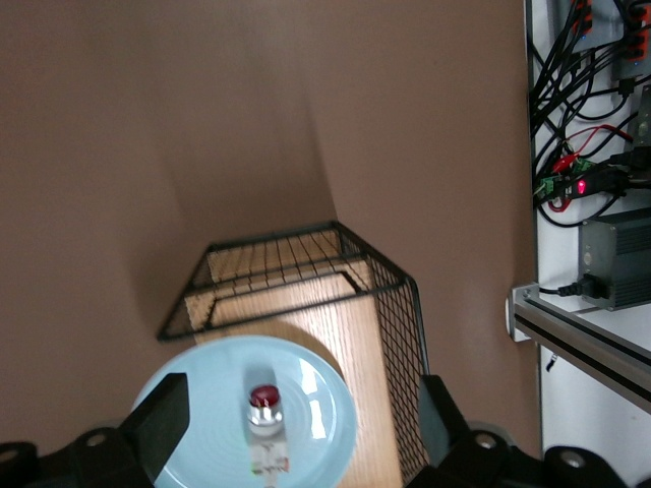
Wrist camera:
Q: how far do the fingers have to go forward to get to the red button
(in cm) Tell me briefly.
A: 16 cm.
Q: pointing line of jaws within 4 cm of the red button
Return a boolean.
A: False
